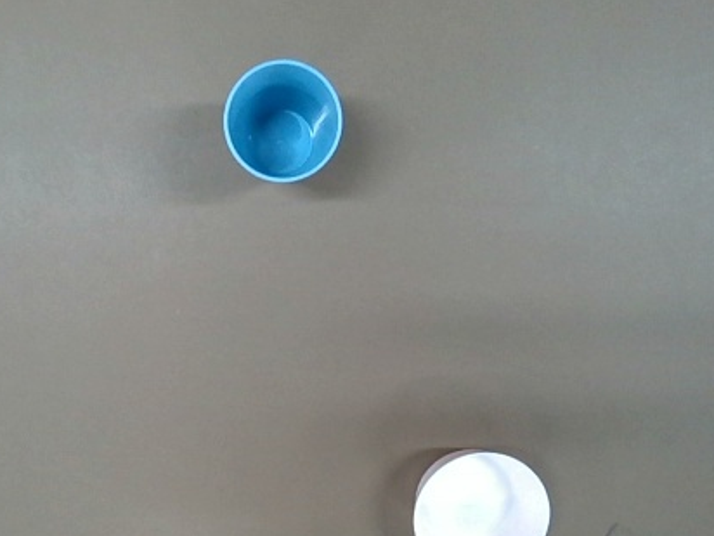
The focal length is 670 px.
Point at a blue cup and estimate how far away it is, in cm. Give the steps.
Pixel: (283, 111)
Opposite edges: (224, 120), (342, 120)
Size in the image = 342 − 224 = 118 px
Actual size ≈ 8.9 cm
Distance = focal length × actual size / size in the image = 670 × 8.9 / 118 = 50.5 cm
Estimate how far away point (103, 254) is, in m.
0.585
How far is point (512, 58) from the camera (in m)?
0.550
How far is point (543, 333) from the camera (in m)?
0.593
